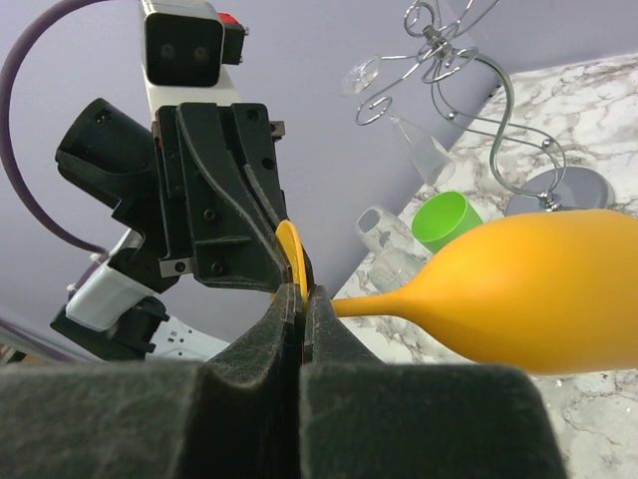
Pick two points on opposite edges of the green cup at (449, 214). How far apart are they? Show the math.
Real span ≈ 8.1 cm
Endpoints: (414, 236), (468, 203)
Span in pixels = √((468 - 414)² + (236 - 203)²) = 63 px
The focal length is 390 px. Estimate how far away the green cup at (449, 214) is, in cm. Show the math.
Depth = focal length · real span / span in pixels = 390 · 8.1 / 63 = 50.1 cm
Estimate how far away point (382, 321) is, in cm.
71.9
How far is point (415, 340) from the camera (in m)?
0.637
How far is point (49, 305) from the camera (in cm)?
70.1
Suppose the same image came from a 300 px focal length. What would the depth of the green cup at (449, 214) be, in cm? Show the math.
Depth = focal length · real span / span in pixels = 300 · 8.1 / 63 = 38.6 cm
